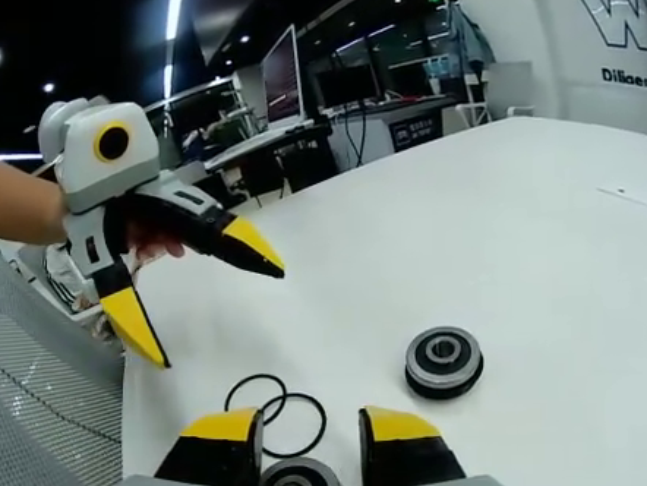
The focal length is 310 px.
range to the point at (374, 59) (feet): 12.1
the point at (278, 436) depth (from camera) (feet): 0.5
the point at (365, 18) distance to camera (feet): 11.1
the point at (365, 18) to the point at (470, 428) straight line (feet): 15.0
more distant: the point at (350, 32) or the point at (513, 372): point at (350, 32)
